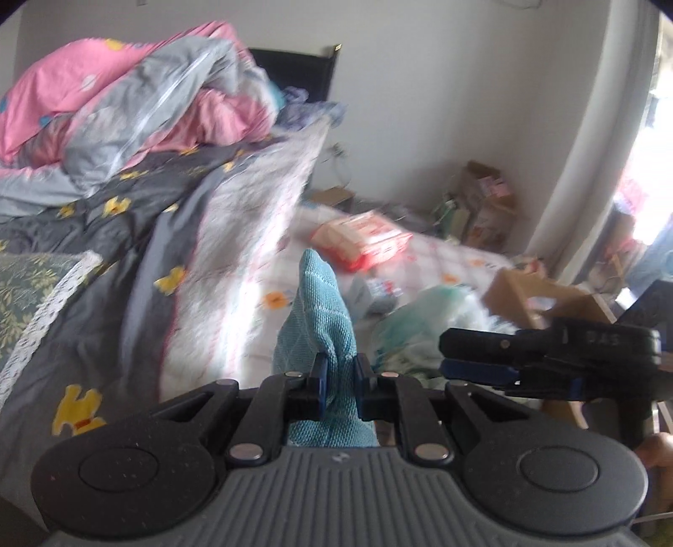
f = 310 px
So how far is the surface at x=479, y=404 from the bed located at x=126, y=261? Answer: ~0.46 m.
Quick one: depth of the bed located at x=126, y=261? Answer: ~0.38 m.
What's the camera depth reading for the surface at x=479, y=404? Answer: ~0.08 m.
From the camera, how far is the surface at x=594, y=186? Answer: ~1.31 m.
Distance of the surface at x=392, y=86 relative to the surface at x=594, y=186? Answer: ~1.37 m.
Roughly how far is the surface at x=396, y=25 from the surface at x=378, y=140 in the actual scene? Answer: ~0.80 m.
